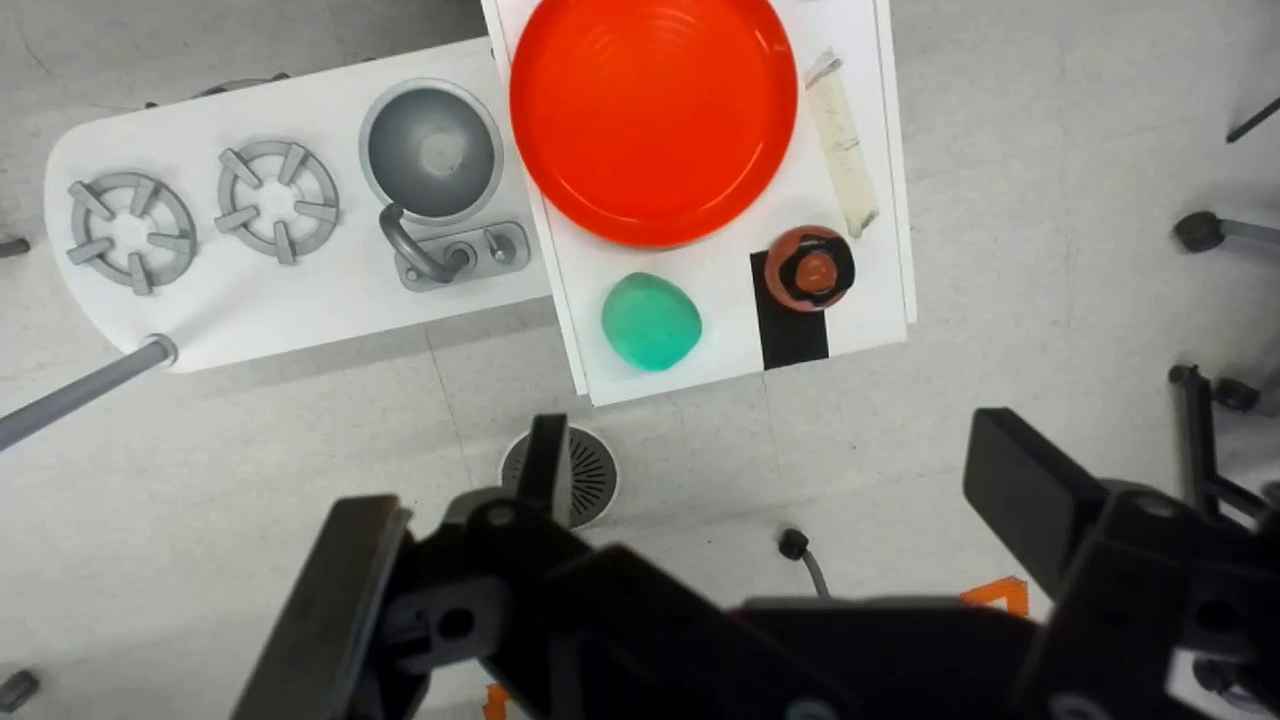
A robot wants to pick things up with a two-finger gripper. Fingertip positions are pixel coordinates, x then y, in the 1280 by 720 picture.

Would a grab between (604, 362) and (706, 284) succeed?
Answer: Yes

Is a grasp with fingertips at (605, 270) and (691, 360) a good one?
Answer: Yes

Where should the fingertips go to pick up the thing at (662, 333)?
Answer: [[590, 334], [709, 299]]

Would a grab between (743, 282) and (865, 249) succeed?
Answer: Yes

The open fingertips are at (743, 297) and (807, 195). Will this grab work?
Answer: No

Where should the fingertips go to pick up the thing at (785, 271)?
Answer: [[771, 314], [840, 217]]

